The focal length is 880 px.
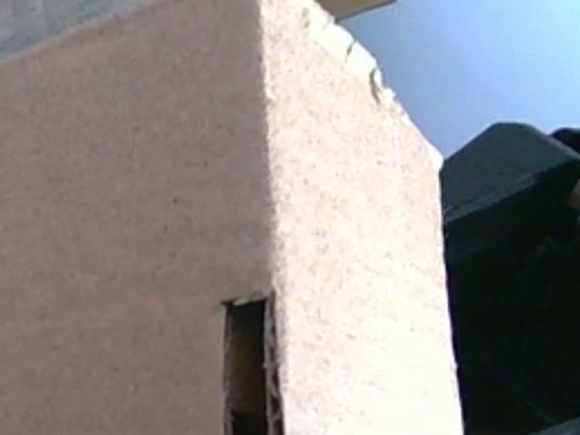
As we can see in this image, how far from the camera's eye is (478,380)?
0.659ft

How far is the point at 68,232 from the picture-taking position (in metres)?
0.08

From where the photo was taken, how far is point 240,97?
0.254ft

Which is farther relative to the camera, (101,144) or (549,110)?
(549,110)

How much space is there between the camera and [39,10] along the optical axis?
0.33 m

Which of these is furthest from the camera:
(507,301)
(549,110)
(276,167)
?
(549,110)

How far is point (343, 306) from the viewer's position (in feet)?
0.27

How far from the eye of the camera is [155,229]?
7.8 cm

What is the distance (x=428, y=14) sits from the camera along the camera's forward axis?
0.63 m

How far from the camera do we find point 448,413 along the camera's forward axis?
10.4cm

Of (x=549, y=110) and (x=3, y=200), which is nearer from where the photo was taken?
(x=3, y=200)

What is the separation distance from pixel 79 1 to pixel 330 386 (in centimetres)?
30.6

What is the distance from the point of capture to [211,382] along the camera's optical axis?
0.07m

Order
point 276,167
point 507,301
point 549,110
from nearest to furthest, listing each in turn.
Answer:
point 276,167 → point 507,301 → point 549,110

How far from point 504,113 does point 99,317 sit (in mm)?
586

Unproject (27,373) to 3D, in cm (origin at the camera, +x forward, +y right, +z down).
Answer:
(8.0, -2.5, 1.5)

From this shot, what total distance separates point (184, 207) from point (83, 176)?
13 millimetres

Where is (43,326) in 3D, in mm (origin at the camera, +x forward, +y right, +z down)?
(81, -23, 10)

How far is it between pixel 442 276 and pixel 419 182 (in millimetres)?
12

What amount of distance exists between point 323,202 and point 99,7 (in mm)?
305

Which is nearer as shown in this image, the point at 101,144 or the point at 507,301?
the point at 101,144

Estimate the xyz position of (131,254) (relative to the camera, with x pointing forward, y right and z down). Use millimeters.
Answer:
(78, -14, 3)
